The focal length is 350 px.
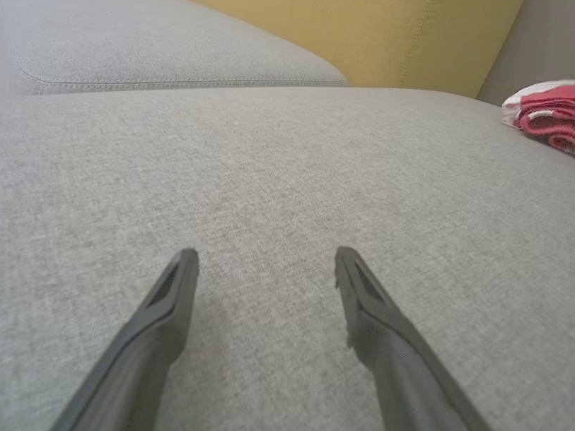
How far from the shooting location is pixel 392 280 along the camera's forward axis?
0.173 metres

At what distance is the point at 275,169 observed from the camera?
24.5 centimetres

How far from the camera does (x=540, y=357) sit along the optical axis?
0.152 meters

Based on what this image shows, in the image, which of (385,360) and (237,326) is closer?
(385,360)

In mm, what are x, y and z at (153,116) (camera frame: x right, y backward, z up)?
(-110, -280, 82)

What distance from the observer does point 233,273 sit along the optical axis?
15.5 centimetres

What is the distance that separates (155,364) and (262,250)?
0.089m

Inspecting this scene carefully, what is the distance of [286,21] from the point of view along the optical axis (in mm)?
887

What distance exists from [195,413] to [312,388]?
0.131ft

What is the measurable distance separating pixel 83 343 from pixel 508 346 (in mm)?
173

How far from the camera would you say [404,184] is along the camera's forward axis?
0.872ft

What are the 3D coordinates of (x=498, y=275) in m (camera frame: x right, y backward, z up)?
(0.116, -0.195, -0.033)

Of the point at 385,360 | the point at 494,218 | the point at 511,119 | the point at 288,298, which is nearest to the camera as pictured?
the point at 385,360

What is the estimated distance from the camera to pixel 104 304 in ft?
0.415

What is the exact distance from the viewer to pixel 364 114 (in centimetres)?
39.3

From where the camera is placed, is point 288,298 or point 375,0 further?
point 375,0

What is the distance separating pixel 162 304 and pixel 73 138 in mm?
182

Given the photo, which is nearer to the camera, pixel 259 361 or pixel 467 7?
pixel 259 361

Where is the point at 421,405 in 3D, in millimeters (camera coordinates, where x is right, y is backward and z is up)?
(31, -78, -44)

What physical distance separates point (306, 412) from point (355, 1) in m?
0.794

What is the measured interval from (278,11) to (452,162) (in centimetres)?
77.0

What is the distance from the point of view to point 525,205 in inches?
10.93

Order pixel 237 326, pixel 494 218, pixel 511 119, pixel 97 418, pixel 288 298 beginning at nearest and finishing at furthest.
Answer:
pixel 97 418
pixel 237 326
pixel 288 298
pixel 494 218
pixel 511 119
